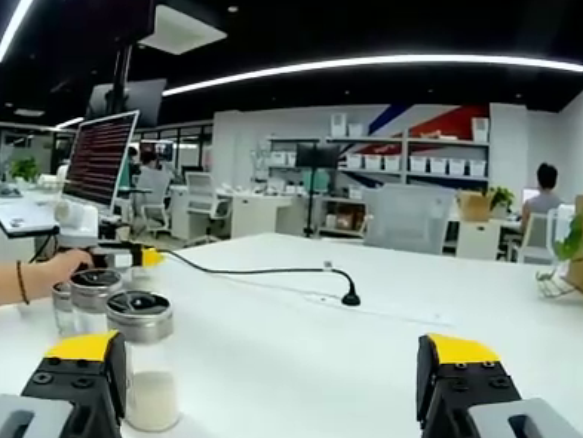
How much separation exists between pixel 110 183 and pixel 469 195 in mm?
2659

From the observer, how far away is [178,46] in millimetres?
3145

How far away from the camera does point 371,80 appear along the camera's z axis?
480.5cm

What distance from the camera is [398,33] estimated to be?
3.054 metres

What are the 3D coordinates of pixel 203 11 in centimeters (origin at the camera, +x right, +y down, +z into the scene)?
(-86.4, -209.0, 256.0)

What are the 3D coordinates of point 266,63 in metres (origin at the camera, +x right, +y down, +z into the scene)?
(-0.349, -2.268, 4.154)

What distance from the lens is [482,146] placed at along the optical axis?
4.242 m

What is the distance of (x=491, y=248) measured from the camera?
2399 mm

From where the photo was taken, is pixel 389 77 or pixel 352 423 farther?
pixel 389 77

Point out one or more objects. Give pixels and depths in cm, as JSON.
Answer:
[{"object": "monitor", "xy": [101, 156], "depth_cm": 65.7}]

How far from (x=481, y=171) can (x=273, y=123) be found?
3.733 meters

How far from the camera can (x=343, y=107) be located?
547.3 cm

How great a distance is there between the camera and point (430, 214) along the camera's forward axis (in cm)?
147.0

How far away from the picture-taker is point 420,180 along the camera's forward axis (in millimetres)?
4802

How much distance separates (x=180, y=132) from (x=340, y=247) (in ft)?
17.135

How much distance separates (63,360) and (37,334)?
36.2cm

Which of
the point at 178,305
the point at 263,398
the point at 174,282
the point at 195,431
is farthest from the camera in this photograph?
the point at 174,282

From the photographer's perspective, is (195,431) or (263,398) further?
(263,398)
